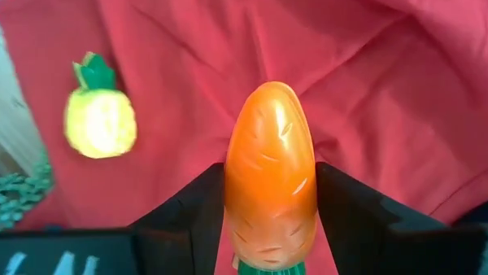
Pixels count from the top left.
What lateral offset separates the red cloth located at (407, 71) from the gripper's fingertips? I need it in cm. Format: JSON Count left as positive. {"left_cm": -9.1}
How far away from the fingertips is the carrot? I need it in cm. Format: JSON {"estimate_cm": 2.3}
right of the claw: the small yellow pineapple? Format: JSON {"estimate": false}
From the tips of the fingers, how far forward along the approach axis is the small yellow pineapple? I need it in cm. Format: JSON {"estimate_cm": 7.7}
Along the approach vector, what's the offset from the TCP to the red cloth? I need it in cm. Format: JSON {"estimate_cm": 7.3}
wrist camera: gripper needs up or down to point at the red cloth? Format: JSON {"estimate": "up"}
